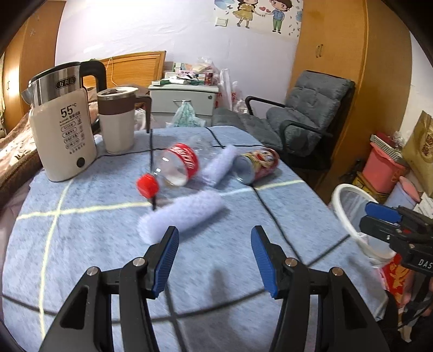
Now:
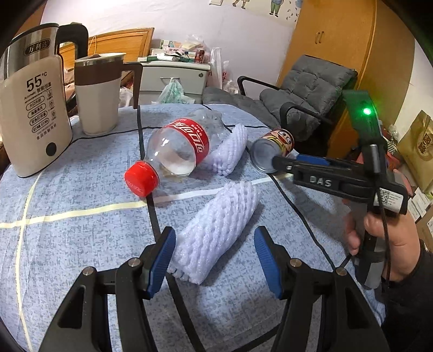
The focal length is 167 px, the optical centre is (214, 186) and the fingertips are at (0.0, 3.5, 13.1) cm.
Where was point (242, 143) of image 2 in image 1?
[228, 160]
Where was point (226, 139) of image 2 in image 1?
[215, 158]
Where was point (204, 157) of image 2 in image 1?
[195, 172]
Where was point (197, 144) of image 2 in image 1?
[188, 163]
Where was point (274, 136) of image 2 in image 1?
[252, 154]
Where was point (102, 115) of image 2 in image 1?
[121, 138]
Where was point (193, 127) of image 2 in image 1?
[185, 150]
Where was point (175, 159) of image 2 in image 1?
[175, 173]
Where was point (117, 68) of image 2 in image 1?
[131, 101]
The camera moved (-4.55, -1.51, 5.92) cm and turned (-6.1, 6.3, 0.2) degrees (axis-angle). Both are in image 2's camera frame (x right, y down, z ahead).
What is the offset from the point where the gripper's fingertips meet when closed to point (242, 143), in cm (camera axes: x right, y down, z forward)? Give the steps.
Same point in image 1: (228, 160)
Lens distortion: small
Corrected for the turn = (228, 160) rotated by (6.1, -6.3, -0.2) degrees = (210, 141)
Disparity in x = 210 − 242 = -32 px
Pixels from centre = 210 − 214 = -4 px
Depth = (focal length × move right − pixels from centre × move ahead) / disparity = (167 × (-4.55) − (-4) × 5.92) / (-32) = (-759.85 − (-23.68)) / (-32) = -736.17 / (-32) = 23.0 cm
Right of the camera ≈ 4.1 cm
Down from the camera ≈ -6.1 cm
Offset = (right, down, depth) − fingertips = (4.1, -6.1, 23.0) − (0.0, 3.5, 13.1) = (4.1, -9.6, 9.9) cm
Between the fingers? no
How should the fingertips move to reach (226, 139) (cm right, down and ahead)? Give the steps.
Same point in image 1: (215, 158)
Lens distortion: small
Corrected for the turn = (215, 158) rotated by (6.1, -6.3, -0.2) degrees = (196, 139)
Disparity in x = 196 − 226 = -30 px
Pixels from centre = 196 − 214 = -18 px
Depth = (focal length × move right − pixels from centre × move ahead) / disparity = (167 × (-4.55) − (-18) × 5.92) / (-30) = (-759.85 − (-106.56)) / (-30) = -653.29 / (-30) = 21.8 cm
Right of the camera ≈ 1.6 cm
Down from the camera ≈ -6.3 cm
Offset = (right, down, depth) − fingertips = (1.6, -6.3, 21.8) − (0.0, 3.5, 13.1) = (1.6, -9.8, 8.7) cm
Between the fingers? no
